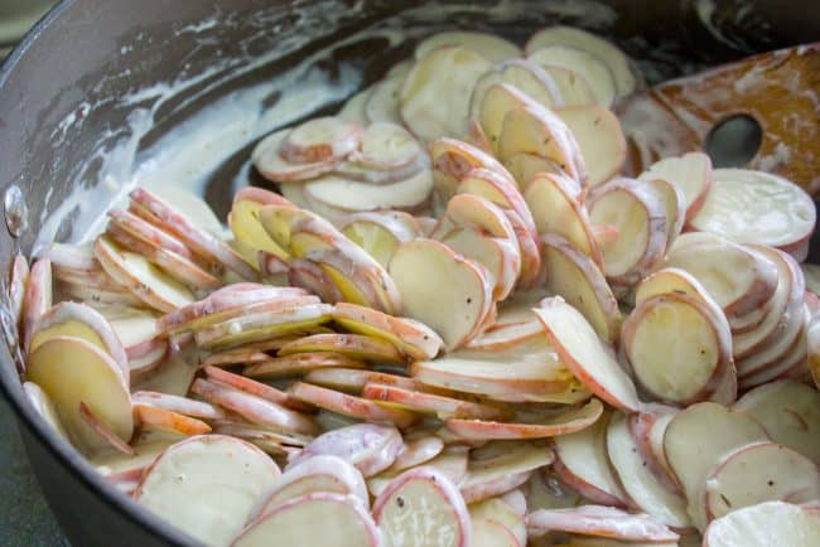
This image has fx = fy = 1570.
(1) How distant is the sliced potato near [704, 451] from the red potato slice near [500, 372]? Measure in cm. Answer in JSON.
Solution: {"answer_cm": 7.5}
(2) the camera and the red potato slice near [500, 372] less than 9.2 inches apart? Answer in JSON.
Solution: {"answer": false}
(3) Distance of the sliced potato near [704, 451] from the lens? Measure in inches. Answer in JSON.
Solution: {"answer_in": 21.0}
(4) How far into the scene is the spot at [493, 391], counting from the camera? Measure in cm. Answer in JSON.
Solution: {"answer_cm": 54.3}
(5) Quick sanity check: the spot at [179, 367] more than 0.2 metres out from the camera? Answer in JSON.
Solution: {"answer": true}
